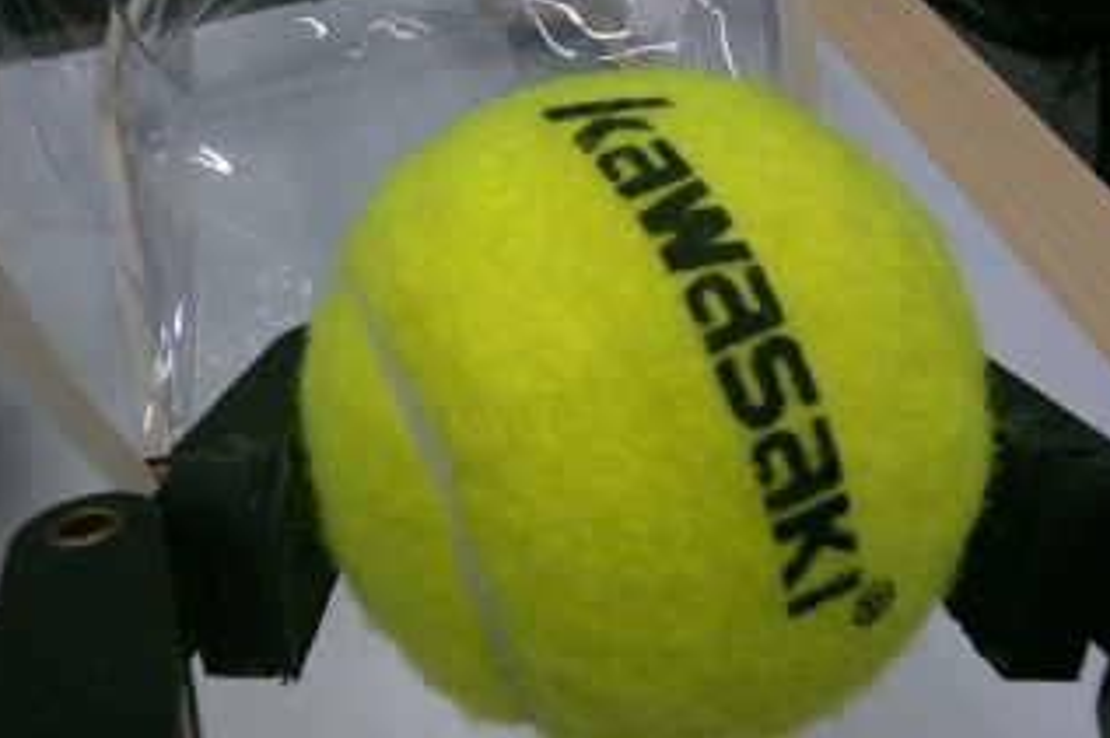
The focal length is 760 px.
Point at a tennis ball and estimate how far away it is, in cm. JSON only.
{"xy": [649, 403], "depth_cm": 5.3}
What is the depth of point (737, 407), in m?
0.054
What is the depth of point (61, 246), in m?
0.310
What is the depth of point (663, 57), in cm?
37.2
